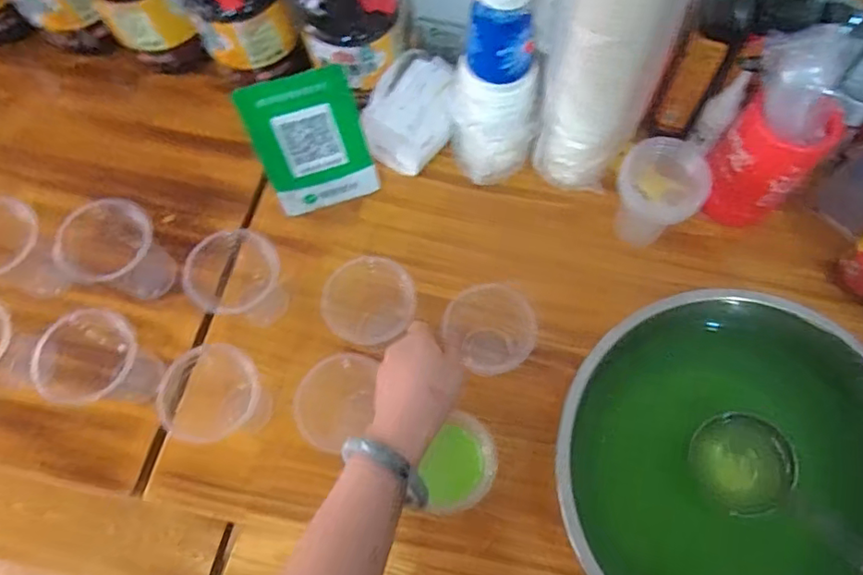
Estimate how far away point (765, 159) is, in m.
0.577
